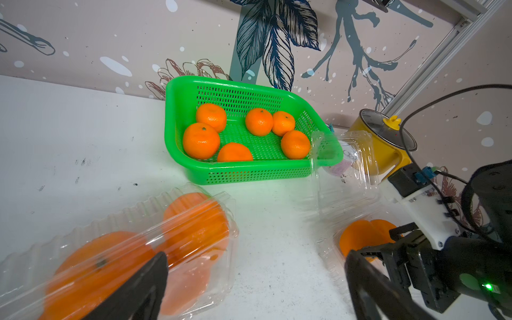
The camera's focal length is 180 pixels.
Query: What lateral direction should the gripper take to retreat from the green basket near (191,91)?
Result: right
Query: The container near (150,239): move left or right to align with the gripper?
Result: right
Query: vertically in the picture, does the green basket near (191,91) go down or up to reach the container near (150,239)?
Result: down
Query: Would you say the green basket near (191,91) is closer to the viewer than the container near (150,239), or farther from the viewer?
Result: farther
